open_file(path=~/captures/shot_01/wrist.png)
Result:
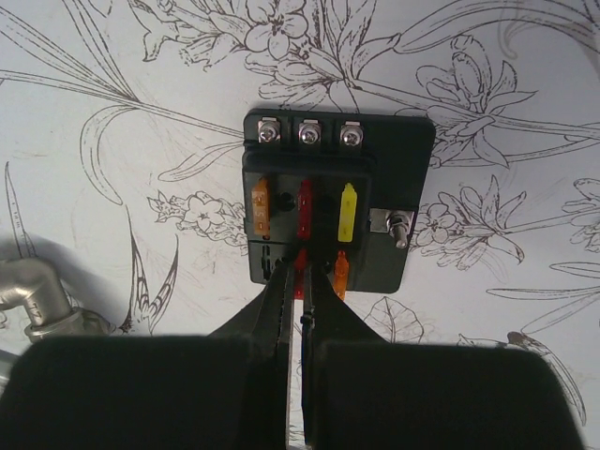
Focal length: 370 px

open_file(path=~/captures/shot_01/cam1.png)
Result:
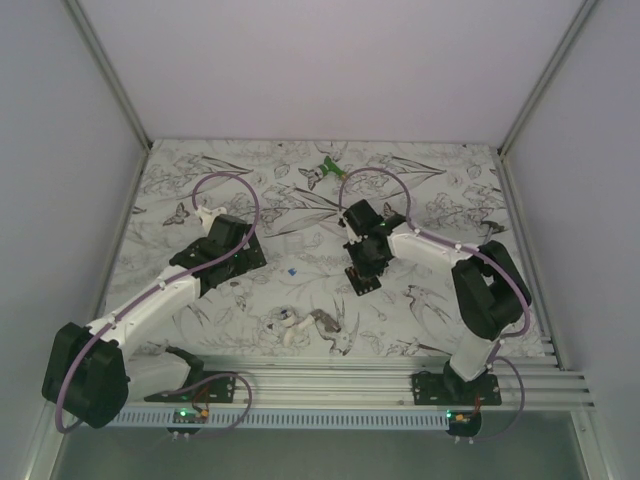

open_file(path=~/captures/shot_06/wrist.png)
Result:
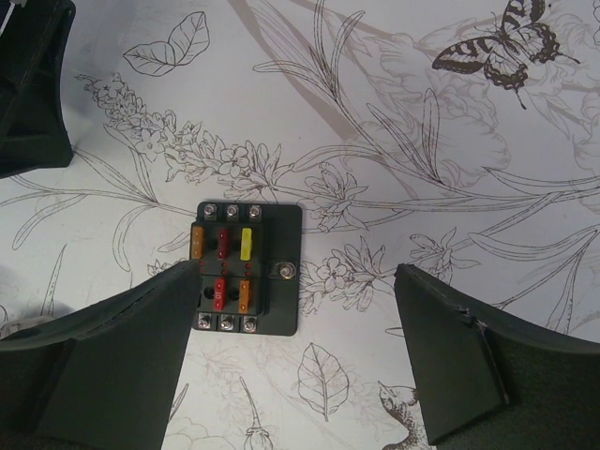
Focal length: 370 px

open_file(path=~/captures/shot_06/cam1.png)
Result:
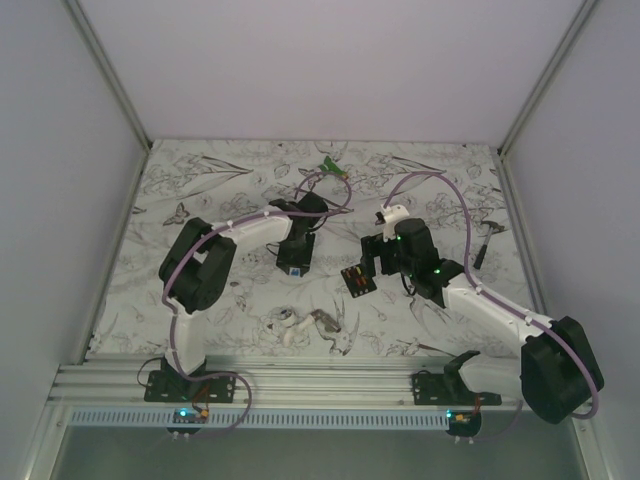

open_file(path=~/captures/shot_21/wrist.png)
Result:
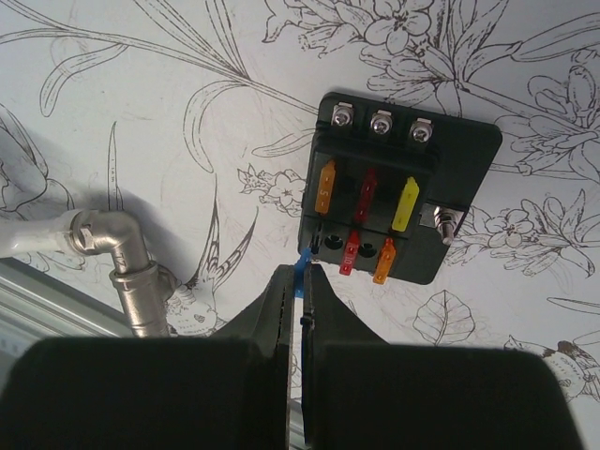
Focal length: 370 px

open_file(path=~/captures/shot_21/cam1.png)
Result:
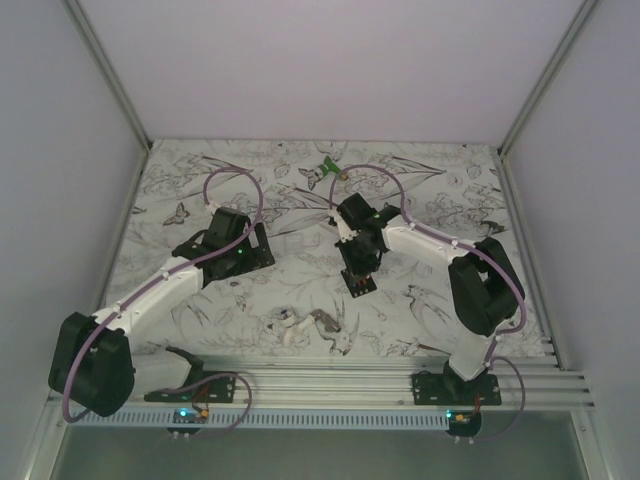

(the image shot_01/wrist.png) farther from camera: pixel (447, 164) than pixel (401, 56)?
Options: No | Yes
Yes
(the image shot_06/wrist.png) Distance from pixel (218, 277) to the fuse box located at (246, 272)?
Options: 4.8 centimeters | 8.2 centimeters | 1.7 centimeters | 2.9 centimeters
1.7 centimeters
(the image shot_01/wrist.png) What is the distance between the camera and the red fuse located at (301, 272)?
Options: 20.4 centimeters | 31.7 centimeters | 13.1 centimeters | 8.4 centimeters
13.1 centimeters
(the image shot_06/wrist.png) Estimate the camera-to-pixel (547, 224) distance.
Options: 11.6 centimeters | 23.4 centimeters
23.4 centimeters
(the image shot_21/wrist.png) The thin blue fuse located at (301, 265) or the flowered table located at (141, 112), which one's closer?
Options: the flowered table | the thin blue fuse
the thin blue fuse
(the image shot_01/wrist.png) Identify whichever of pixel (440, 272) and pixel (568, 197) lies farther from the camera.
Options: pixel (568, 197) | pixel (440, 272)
pixel (440, 272)
